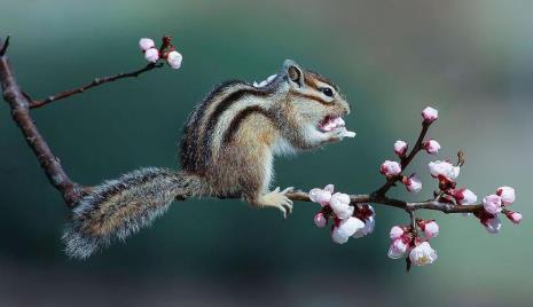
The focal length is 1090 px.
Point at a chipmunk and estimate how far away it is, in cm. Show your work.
Pixel: (219, 156)
Opposite edges: (65, 241), (336, 89)
Size in the image = sqrt((336 - 65)^2 + (241 - 89)^2) = 311 px
True size: about 17.5 cm
Distance from the camera = focal length * true size / size in the image = 1090 * 17.5 / 311 = 61.3 cm
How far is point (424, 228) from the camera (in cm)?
55.2
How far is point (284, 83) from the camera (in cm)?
64.7
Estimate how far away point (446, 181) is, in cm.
54.4
